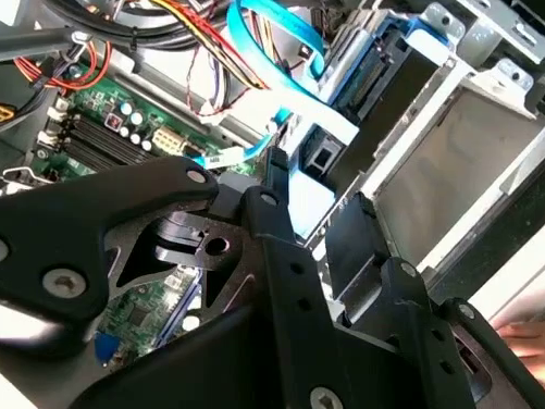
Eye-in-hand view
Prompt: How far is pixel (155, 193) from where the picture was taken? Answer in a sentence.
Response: It's 3.8 inches away.

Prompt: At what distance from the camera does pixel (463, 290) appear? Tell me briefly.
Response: Around 7.3 inches.

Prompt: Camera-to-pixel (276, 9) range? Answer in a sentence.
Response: I'd say 7.8 inches.

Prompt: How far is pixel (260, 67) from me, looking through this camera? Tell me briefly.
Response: 6.4 inches or so.

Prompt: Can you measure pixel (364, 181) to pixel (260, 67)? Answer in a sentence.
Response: That's roughly 2.7 inches.

